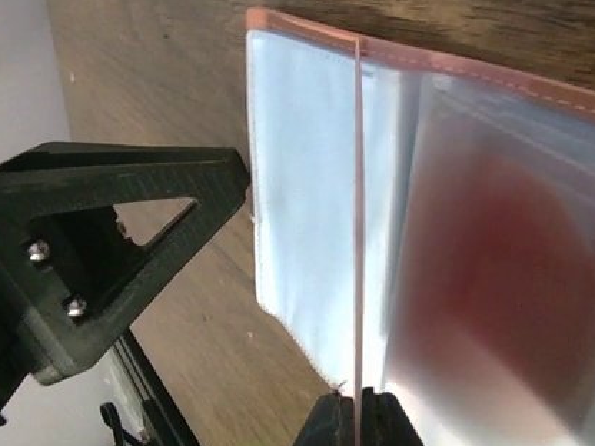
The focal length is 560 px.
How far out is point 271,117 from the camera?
162 mm

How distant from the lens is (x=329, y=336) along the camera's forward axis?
0.528 ft

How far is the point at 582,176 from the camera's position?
85 mm

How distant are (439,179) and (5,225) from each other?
126 mm

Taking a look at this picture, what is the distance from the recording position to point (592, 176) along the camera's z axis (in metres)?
0.08

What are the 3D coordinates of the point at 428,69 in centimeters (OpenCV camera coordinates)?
(2.7, -3.2, 11.3)

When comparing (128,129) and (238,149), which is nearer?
(238,149)

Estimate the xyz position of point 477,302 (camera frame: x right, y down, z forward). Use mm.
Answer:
(36, 16, 110)

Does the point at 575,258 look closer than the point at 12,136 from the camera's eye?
Yes

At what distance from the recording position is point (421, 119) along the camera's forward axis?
0.12 m

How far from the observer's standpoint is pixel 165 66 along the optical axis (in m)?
0.26

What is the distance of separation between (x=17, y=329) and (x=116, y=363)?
453 millimetres

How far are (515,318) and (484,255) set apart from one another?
0.01m

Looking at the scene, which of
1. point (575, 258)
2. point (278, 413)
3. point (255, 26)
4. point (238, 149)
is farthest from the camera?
point (278, 413)

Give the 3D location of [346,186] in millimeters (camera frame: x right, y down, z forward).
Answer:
(12, -9, 139)

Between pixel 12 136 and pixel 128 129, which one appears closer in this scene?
pixel 128 129

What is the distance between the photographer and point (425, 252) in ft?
0.40

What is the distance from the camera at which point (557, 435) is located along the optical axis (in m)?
0.10

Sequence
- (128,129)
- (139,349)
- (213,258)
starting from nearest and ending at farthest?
(213,258) < (128,129) < (139,349)

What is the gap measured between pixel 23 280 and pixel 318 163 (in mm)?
96

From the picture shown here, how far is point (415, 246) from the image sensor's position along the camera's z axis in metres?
0.12

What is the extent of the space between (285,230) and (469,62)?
0.264 ft

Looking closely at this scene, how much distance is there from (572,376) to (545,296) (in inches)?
0.57
